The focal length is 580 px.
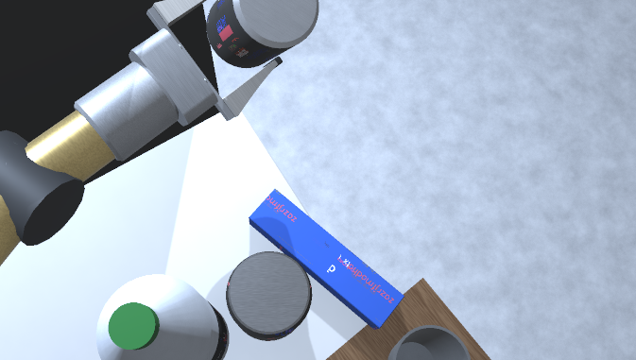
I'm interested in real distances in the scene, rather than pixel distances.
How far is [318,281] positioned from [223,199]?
6.13 inches

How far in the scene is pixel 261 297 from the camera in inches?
22.32

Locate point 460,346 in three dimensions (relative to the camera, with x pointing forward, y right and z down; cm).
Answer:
(61.1, 14.9, 17.4)

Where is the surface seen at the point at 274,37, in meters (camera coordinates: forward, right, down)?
(0.471, -0.035, -0.115)

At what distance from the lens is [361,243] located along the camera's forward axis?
1558 millimetres

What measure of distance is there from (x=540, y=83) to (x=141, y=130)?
1.53 meters

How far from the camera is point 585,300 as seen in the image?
1.56m

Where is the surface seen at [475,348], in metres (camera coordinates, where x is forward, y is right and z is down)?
(0.697, 0.188, 0.201)

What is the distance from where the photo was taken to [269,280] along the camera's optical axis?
57.3cm

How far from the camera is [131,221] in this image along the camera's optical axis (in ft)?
2.32

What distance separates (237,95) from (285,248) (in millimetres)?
231

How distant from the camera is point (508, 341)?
1515 millimetres

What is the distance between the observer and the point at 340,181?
5.259 ft

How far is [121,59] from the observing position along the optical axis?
689 millimetres

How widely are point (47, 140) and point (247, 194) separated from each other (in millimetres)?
313

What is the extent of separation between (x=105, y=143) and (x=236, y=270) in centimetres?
18.8

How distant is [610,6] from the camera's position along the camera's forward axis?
6.058 feet
